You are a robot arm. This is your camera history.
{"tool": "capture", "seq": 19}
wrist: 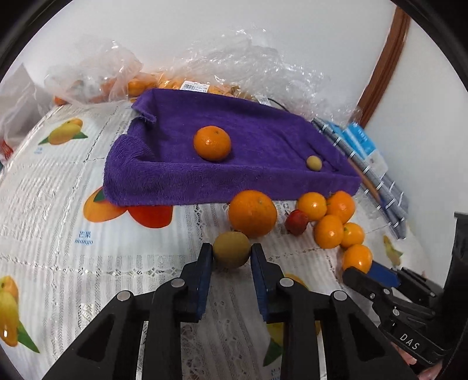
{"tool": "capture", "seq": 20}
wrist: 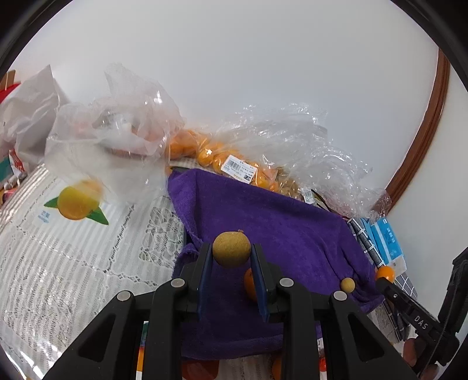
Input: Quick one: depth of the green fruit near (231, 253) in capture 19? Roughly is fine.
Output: approx. 11 centimetres
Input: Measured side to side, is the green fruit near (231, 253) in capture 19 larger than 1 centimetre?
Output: yes
